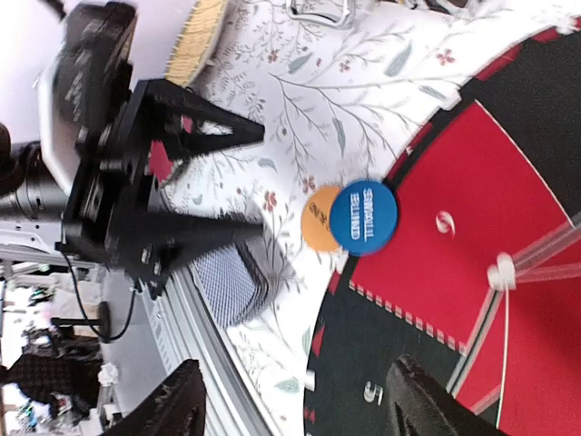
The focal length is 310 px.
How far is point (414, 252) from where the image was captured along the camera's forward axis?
17.2cm

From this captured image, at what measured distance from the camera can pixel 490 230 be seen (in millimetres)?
141

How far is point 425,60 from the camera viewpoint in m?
0.18

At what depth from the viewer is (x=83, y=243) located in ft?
0.43

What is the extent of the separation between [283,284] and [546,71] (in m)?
0.24

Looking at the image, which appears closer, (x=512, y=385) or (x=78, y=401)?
(x=512, y=385)

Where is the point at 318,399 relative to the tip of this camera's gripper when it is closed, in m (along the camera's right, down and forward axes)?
(0.018, 0.084, 0.108)

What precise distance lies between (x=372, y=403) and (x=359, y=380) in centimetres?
1.9

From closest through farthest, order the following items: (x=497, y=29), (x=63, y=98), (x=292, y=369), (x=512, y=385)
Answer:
(x=63, y=98)
(x=512, y=385)
(x=497, y=29)
(x=292, y=369)

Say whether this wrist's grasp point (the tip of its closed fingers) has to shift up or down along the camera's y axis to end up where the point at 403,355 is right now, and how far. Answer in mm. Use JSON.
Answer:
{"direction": "down", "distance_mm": 32}

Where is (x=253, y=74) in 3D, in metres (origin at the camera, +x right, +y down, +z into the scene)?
(-0.044, -0.161, 0.327)

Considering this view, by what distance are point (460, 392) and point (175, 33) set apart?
2.082ft

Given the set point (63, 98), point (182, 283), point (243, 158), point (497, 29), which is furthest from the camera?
point (182, 283)

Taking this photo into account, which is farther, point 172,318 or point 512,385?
point 172,318

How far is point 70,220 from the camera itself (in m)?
0.12

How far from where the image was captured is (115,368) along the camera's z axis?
0.57 metres

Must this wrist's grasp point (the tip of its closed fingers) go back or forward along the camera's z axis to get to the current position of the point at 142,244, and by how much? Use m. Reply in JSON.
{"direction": "forward", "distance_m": 0.038}

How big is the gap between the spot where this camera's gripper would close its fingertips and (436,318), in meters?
0.10

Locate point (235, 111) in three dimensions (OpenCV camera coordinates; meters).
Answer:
(-0.065, -0.120, 0.341)

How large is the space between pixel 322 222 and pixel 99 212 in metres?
0.15

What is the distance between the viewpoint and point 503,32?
14.0cm

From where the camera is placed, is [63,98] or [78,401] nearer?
[63,98]

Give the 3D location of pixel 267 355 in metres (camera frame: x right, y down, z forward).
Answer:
(-0.021, 0.120, 0.248)

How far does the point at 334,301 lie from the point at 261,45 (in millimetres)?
291

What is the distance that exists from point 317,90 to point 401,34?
8.7cm

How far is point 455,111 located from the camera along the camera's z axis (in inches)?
6.40

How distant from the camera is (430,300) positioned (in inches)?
6.29
